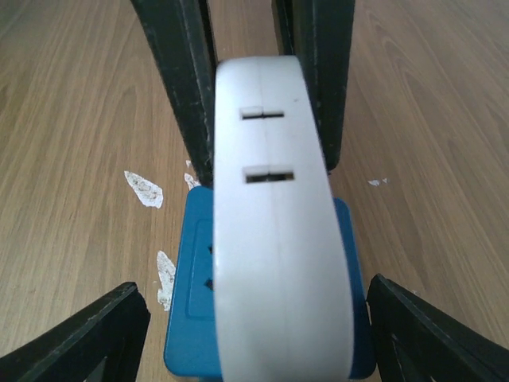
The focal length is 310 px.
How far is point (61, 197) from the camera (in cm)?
19.2
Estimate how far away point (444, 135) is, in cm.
28.1
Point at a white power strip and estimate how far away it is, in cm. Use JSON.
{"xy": [283, 298], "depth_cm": 3.9}
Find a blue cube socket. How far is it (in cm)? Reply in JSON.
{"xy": [192, 353], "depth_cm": 8.0}
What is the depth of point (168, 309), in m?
0.17
